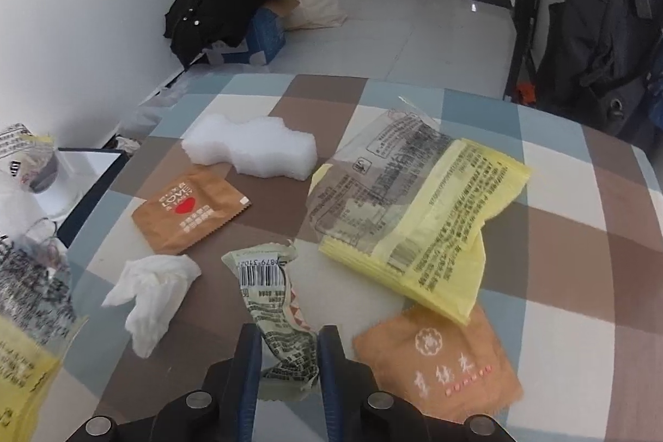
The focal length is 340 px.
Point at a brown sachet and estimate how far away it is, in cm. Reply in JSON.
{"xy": [190, 219], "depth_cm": 19.7}
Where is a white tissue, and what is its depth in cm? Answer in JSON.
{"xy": [154, 292], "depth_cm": 14.8}
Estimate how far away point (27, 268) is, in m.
0.107
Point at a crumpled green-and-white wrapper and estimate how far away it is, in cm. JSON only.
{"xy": [277, 301], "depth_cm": 12.9}
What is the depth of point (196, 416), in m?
0.070
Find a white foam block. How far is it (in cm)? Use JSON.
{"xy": [253, 145], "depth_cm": 20.1}
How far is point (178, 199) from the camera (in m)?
0.209
